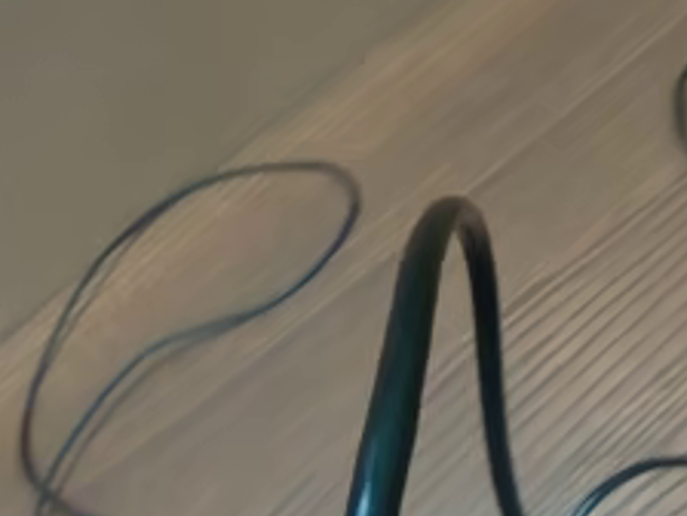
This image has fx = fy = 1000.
The spot at pixel (23, 191) has a depth from the camera of 0.65 meters.
The spot at pixel (636, 431) has a depth from the camera of 0.48 meters.
The spot at pixel (670, 84) has a depth from the camera of 0.61 meters.
The spot at pixel (614, 231) has a depth from the camera of 0.56 meters.
The spot at pixel (498, 222) has a depth from the camera of 0.59 meters.
